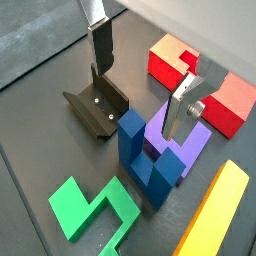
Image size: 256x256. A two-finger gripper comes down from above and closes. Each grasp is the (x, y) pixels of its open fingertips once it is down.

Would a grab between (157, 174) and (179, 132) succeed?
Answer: No

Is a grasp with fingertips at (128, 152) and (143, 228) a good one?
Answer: No

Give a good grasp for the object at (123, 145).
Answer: [[117, 161], [149, 123]]

